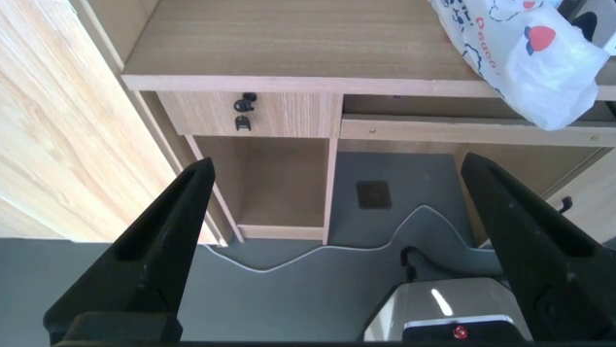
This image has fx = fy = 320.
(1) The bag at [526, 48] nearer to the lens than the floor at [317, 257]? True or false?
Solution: true
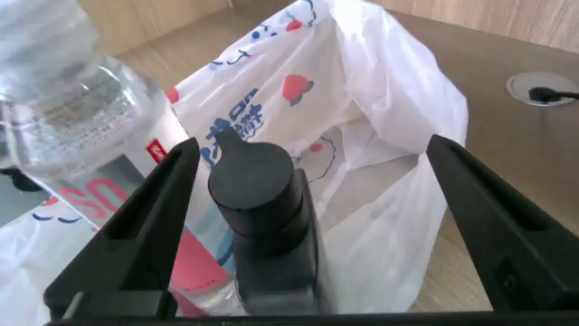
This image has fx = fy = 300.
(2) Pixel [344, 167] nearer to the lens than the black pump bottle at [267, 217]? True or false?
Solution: false
